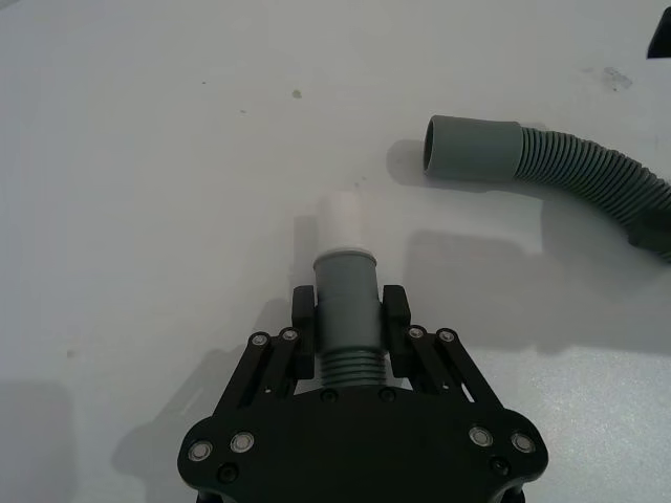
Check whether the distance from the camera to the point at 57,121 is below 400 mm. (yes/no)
Yes.
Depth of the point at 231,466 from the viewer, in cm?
The estimated depth of the point at 231,466 from the camera is 10.0 cm.
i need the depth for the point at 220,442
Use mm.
The range from the camera to the point at 220,442 is 103 mm.
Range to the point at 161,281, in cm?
From where the picture was taken, the point at 161,281 is about 18.5 cm away.
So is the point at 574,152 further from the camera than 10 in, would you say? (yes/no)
No.
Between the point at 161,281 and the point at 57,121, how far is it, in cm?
Between the point at 57,121 and the point at 161,281, the distance is 11.2 cm.
